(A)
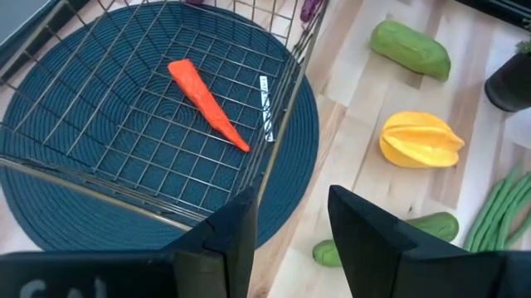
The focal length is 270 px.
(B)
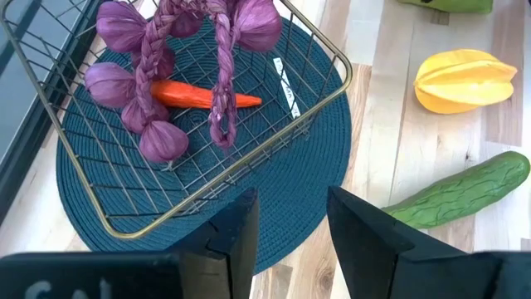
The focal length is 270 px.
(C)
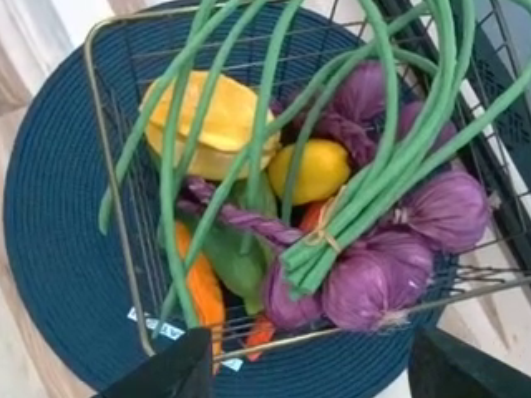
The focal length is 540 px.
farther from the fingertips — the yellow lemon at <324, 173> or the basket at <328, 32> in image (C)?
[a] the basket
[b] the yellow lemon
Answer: [a]
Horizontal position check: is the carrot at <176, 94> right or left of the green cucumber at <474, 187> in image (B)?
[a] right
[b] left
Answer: [b]
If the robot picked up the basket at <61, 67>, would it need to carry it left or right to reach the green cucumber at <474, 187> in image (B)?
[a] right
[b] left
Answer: [a]
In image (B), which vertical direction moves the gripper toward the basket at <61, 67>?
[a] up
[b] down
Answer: [a]
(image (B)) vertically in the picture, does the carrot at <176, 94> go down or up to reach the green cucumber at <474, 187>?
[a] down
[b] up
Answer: [a]
